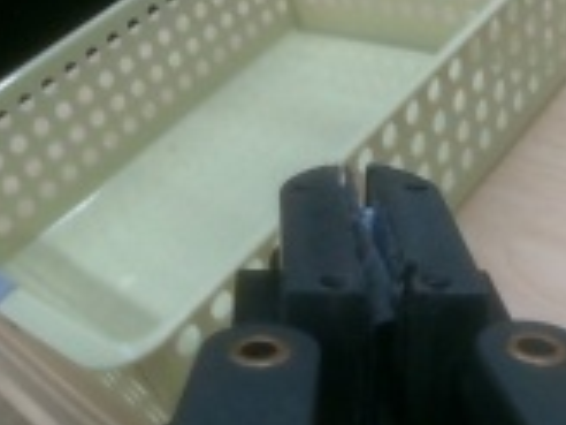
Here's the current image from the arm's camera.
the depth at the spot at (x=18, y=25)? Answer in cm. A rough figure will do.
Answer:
Around 68cm
